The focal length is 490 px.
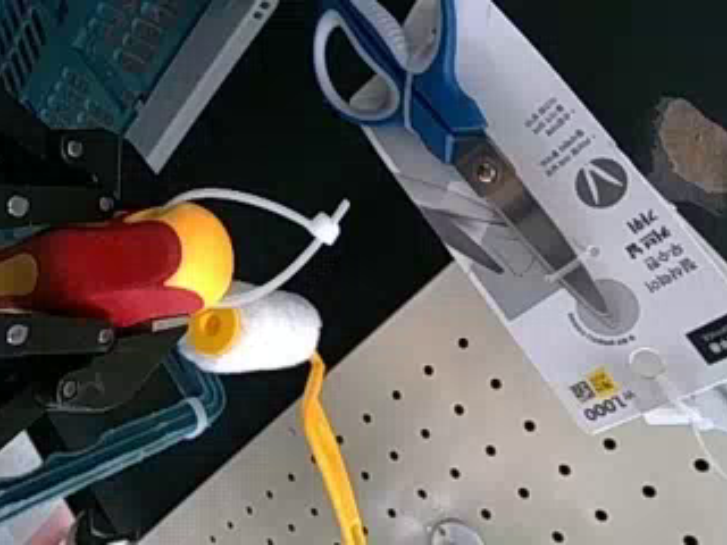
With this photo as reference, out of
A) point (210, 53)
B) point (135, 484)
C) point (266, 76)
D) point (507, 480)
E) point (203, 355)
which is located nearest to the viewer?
point (210, 53)

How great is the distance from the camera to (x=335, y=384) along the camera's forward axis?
0.35m

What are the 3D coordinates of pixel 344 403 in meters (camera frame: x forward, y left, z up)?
(0.347, 0.013, -0.092)

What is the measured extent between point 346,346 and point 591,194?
0.715 ft

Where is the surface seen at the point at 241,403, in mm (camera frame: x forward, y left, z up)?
(405, 98, -107)

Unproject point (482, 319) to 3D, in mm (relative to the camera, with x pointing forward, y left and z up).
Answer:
(290, -71, -28)

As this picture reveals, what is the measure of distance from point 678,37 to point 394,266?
195 millimetres

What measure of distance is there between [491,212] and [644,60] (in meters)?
0.12

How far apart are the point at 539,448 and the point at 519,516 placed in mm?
47

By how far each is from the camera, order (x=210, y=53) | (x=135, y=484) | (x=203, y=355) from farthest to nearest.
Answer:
(x=135, y=484), (x=203, y=355), (x=210, y=53)

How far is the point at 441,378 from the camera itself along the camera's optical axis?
307 mm

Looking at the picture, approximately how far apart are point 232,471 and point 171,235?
0.34 m

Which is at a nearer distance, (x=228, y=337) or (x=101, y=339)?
(x=101, y=339)

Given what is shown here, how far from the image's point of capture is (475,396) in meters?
0.30

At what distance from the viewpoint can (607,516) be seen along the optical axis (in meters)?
0.27

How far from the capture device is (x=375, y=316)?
0.34m

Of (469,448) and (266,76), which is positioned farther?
(266,76)

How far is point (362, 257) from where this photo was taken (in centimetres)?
33.4

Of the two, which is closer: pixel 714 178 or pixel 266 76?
pixel 714 178

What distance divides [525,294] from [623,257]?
0.129 ft

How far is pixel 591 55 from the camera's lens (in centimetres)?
23.8

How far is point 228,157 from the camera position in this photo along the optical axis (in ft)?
1.25

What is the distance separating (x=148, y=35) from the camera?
9.68 inches
